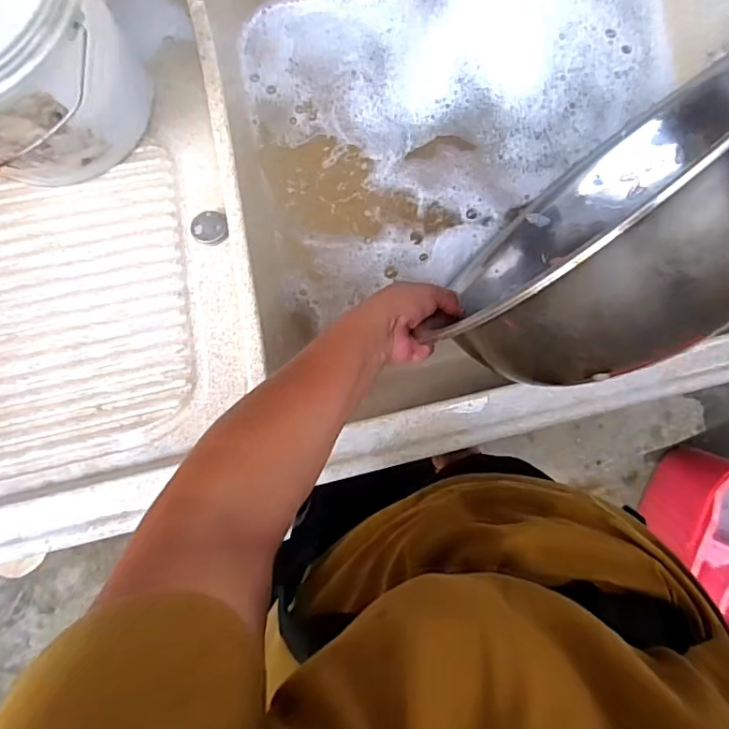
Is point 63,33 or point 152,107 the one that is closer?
point 63,33

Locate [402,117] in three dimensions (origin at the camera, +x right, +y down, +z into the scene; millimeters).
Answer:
(47, -296, 622)

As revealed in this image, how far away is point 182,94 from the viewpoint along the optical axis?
0.574 m

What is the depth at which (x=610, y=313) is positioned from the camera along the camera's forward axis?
310 mm

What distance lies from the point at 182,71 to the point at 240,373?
32.2 centimetres

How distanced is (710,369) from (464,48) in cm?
45.1

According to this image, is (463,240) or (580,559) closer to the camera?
(580,559)

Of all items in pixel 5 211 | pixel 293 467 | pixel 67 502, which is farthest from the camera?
pixel 5 211

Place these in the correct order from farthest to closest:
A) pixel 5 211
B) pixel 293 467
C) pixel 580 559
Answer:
pixel 5 211 > pixel 293 467 > pixel 580 559

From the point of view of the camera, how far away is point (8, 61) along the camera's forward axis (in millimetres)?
384

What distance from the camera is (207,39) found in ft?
1.732

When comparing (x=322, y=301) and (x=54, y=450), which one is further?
(x=322, y=301)

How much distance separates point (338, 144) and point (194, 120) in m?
0.157

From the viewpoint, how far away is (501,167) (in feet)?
2.054

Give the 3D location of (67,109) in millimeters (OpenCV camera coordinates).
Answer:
(-236, -210, 458)

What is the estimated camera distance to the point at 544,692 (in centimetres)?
21.4

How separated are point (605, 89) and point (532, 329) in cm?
44.9

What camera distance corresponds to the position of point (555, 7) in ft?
1.936

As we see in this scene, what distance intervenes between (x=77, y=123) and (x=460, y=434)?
43.0cm

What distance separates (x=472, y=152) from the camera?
2.055ft

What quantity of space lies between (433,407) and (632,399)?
180 millimetres

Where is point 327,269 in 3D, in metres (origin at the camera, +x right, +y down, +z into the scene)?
(-0.040, -0.117, 0.655)

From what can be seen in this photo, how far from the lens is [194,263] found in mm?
559
